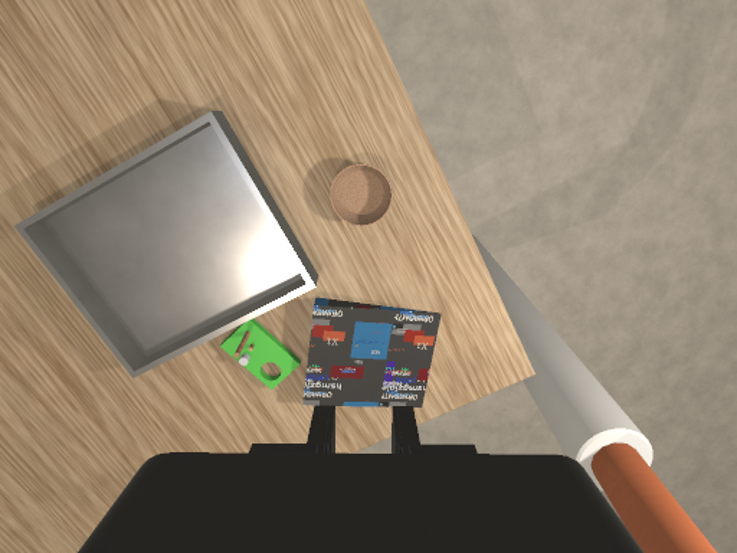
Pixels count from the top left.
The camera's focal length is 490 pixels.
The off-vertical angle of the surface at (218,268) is 90 deg.
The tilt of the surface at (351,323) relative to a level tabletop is 9 deg.
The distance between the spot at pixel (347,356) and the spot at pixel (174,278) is 20 centimetres.
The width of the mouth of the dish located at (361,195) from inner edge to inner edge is 6 centimetres.
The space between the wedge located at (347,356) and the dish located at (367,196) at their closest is 9 centimetres.
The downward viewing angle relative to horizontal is 71 deg.
